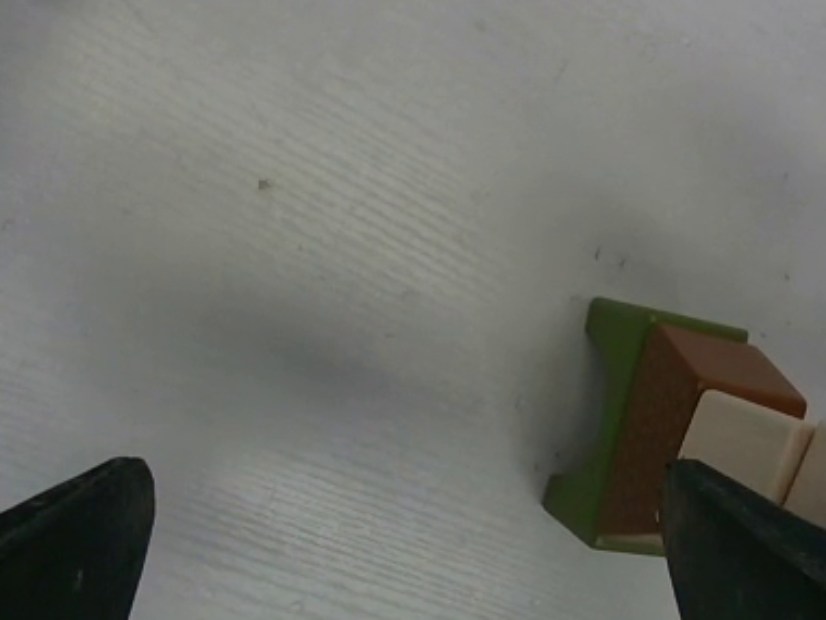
If the hand keeps moving straight where it points, how far until the fingertips are level with the brownish cube at pixel x=683, y=362, in metres?
0.043
Would a move to the left bring the gripper in line with the brownish cube at pixel x=683, y=362?
Nope
